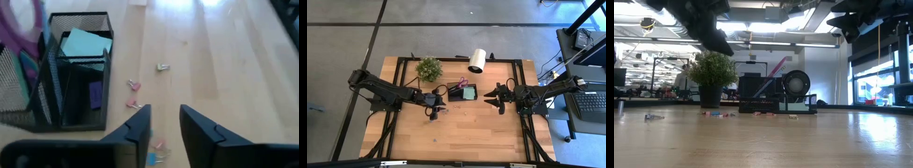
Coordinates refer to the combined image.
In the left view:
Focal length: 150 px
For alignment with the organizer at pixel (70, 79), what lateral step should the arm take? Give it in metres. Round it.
With respect to the gripper tips, the lateral displacement of the organizer at pixel (70, 79) is 0.14 m left.

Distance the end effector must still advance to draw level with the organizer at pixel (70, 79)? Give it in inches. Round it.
Along the tool axis, the organizer at pixel (70, 79) sits beyond the tool tip by 5 in.

